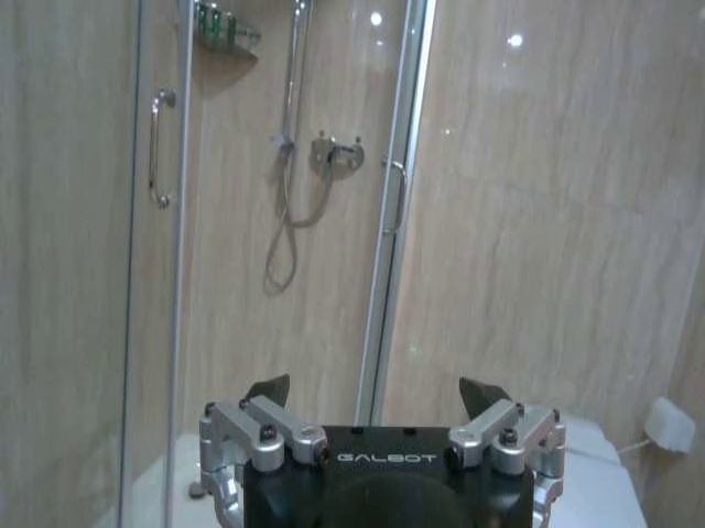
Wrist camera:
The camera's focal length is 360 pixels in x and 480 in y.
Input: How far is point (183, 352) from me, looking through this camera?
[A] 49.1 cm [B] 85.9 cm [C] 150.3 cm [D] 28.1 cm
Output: [C] 150.3 cm
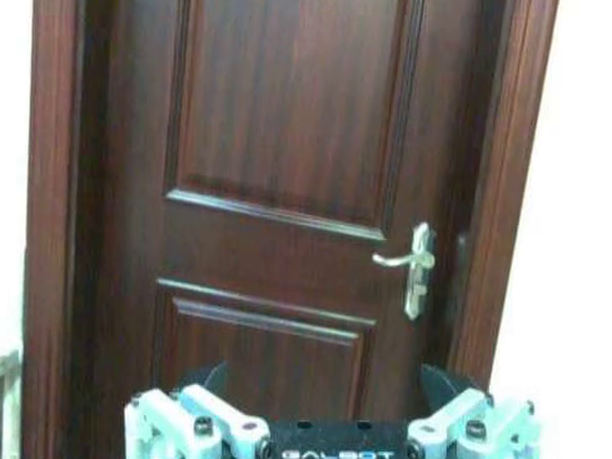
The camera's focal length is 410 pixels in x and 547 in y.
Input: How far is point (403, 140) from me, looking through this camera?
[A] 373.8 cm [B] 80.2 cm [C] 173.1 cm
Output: [B] 80.2 cm
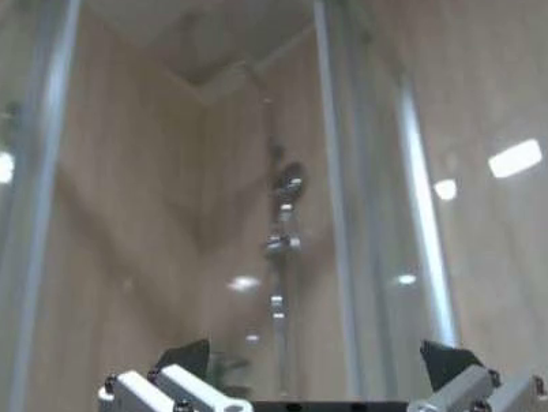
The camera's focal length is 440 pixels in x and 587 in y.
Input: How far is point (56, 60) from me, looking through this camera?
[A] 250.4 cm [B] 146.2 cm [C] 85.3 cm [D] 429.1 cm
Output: [C] 85.3 cm
